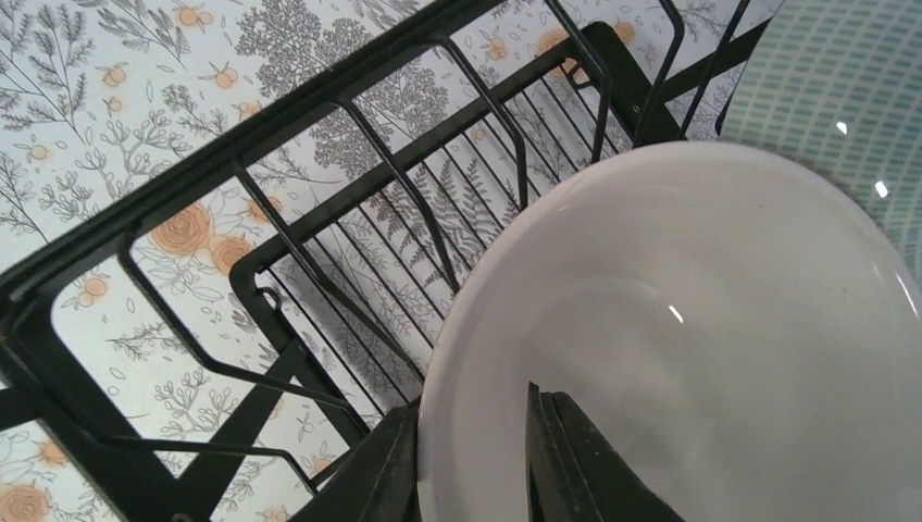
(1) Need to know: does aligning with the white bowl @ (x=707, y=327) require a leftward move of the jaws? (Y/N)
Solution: N
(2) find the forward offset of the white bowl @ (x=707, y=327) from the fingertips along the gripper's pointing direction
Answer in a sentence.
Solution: Depth-wise, along the approach, the white bowl @ (x=707, y=327) lies in front of the fingers by 4.0 cm.
